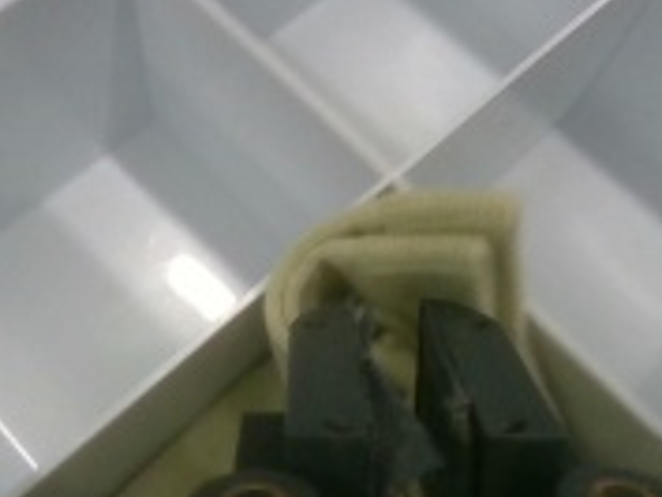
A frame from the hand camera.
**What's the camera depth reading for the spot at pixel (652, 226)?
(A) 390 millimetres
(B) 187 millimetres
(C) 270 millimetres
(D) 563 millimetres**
B

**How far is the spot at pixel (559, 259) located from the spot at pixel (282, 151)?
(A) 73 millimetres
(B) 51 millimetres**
A

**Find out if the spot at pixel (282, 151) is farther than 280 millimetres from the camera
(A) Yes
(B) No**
B

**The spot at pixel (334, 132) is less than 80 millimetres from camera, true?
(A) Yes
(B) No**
B

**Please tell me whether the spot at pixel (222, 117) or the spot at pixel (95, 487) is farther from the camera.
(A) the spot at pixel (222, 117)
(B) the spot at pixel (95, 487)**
A

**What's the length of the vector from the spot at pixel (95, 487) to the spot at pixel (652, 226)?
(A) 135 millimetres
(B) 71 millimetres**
A

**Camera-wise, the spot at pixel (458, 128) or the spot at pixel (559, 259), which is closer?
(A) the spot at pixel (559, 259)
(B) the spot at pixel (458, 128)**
B

